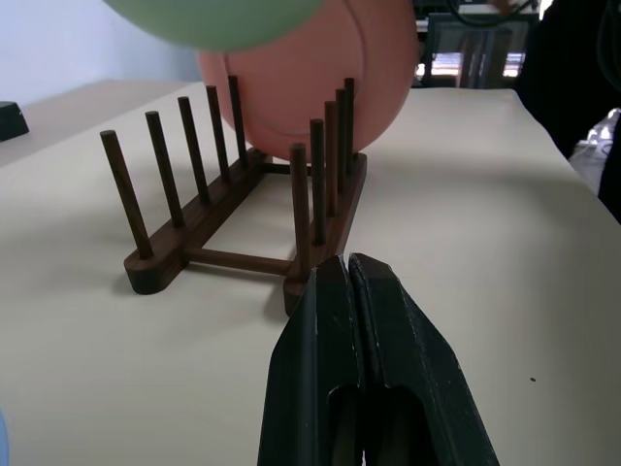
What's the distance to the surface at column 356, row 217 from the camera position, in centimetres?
30.7 cm
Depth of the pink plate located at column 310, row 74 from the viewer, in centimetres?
31.0 cm
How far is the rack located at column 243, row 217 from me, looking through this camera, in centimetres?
31.2 cm
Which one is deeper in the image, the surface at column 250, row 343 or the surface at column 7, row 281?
the surface at column 7, row 281
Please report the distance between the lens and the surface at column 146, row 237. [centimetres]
23.1 cm
